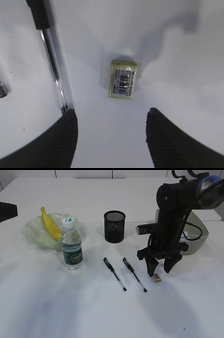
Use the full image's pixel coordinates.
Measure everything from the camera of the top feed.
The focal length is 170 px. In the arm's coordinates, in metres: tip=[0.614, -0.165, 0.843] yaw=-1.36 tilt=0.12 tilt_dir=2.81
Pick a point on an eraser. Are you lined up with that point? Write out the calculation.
Eraser: pixel (123, 83)
Going straight down, the gripper lands at: (112, 87)
Gap right in the image ≈ 0.009 m
Gap up in the image ≈ 0.005 m
Image right, in the arm's axes = (cos(yaw), sin(yaw)) = (cos(-1.36), sin(-1.36)) = (0.209, -0.978)
Image up, in the arm's axes = (-sin(yaw), cos(yaw)) = (0.978, 0.209)
Move = gap right * image right + gap up * image up = 0.009 * (0.209, -0.978) + 0.005 * (0.978, 0.209) = (0.007, -0.008) m
Target = tip + move = (0.614, -0.165) + (0.007, -0.008) = (0.621, -0.173) m
Length of the move = sqrt(0.007^2 + (-0.008)^2) = 0.011 m
Lined up (within 0.02 m)? 0.011 < 0.02, so yes
